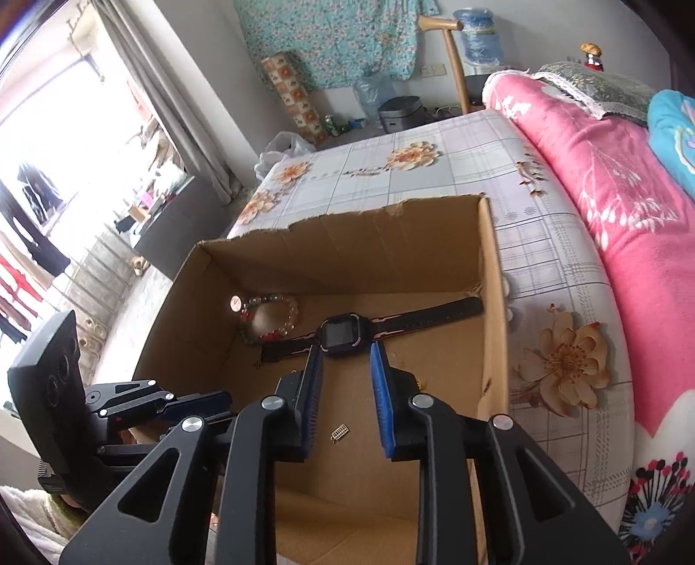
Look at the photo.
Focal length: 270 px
For this image, determine the depth of the floral plaid sheet at x=435, y=174. Answer in centimetres. Answer in a sentence. I'd estimate 36.8 centimetres.
How much distance lies between the floral plaid sheet at x=435, y=174 and the watch at x=341, y=332, point to point (centimetres)? Tell me briefly. About 28.5 centimetres apart.
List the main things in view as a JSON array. ["cardboard box", "watch", "beaded bracelet", "small metallic item", "gripper", "floral plaid cover", "pink floral bedding", "pillow", "water jug", "curtain", "hanging clothes"]
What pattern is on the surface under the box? It has a plaid pattern of thin grey lines on white, with large peach-brown flowers.
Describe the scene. A black gripper with blue-tipped fingers reaches over an open cardboard box holding a watch, a beaded bracelet and a small metallic item. The box rests on a floral plaid cover beside bright pink bedding. Behind it are a curtain, a water jug and a bright area with hanging clothes.
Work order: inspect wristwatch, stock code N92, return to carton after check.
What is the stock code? N92
What's the distance to the watch at x=341, y=332 from the camera position (centimetres)? Tell me briefly. 25.3 centimetres, roughly.
